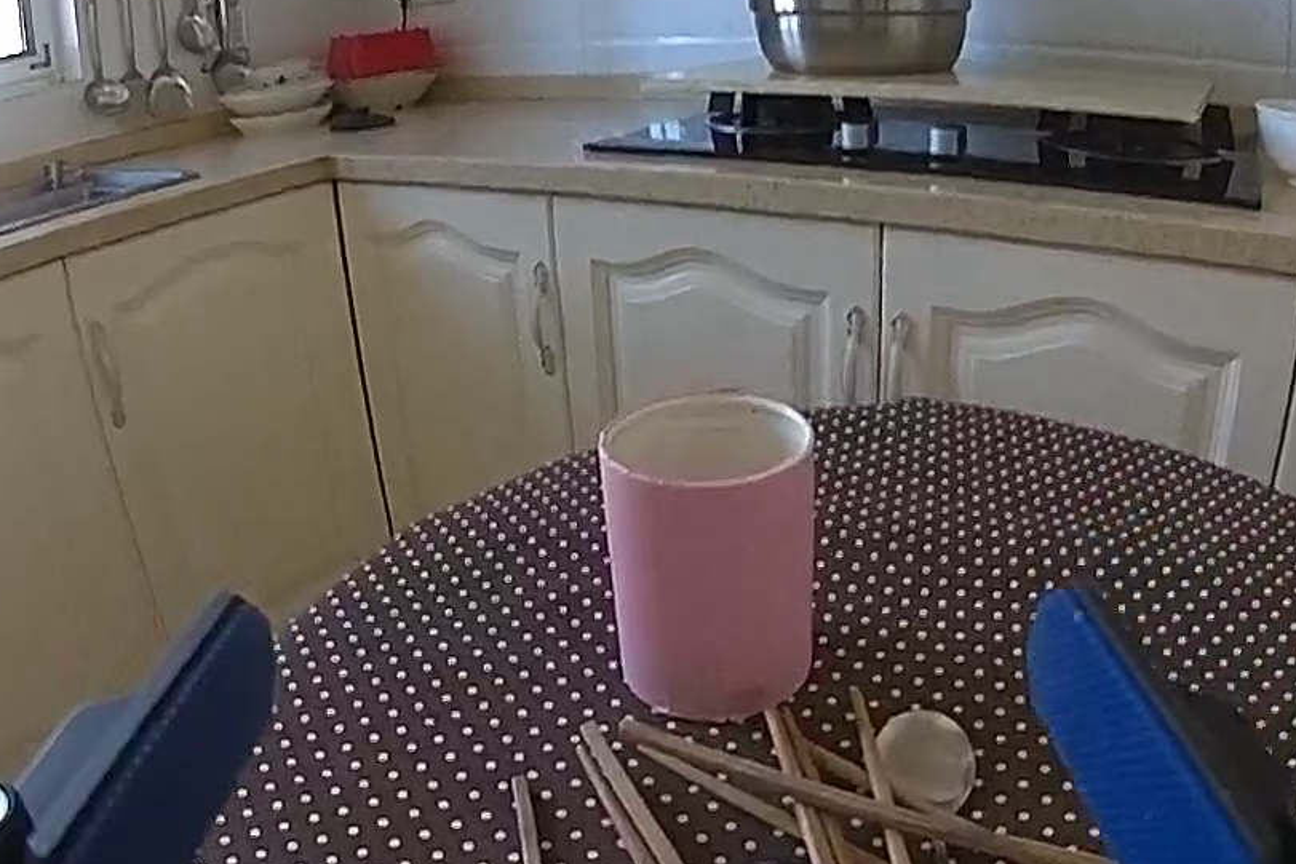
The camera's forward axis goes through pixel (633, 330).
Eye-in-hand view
Where in 3D space is the pink cup, relative to the camera? Use the camera axes x right, y down, z forward and give the answer in centimeters.
(1.4, 5.7, 33.3)
